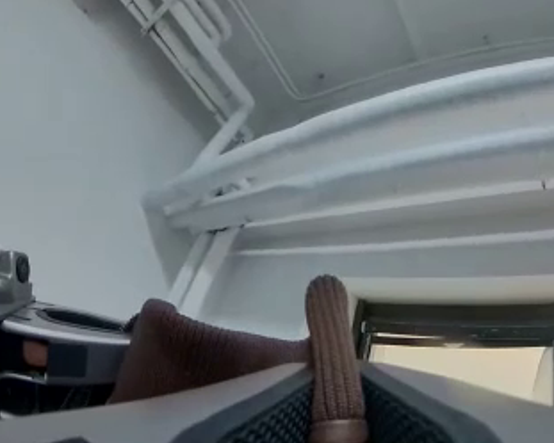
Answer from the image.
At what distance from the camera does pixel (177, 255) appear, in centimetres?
about 181.1 cm
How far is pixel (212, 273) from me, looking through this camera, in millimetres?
about 1393 mm
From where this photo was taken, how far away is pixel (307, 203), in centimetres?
about 101.4 cm
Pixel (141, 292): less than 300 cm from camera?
yes
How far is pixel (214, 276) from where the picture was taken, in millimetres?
about 1391 mm
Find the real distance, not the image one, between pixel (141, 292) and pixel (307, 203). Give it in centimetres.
about 122.2 cm
